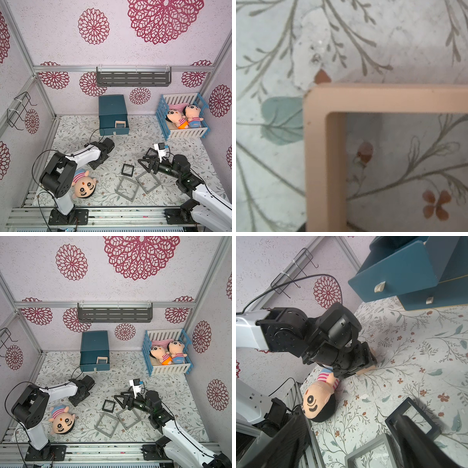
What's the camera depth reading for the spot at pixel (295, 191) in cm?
Roughly 10.7 centimetres.
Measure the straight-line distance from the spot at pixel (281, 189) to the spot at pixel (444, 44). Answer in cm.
Roughly 7.7 centimetres.
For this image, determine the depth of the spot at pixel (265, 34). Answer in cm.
Roughly 10.1 centimetres.
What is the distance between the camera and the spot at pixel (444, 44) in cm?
Roughly 8.5 centimetres.
